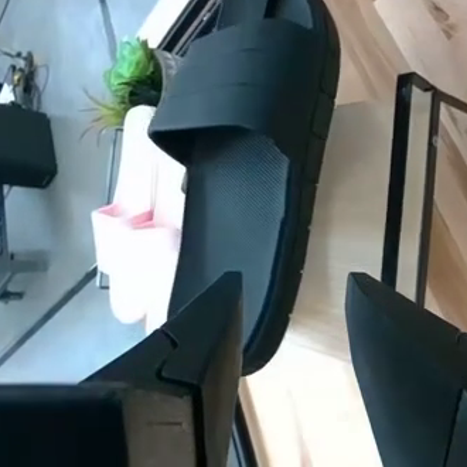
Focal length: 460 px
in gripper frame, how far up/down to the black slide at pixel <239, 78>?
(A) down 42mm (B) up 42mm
(B) up 42mm

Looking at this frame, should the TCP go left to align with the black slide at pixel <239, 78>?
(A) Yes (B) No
(A) Yes

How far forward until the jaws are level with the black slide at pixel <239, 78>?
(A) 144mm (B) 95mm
(A) 144mm

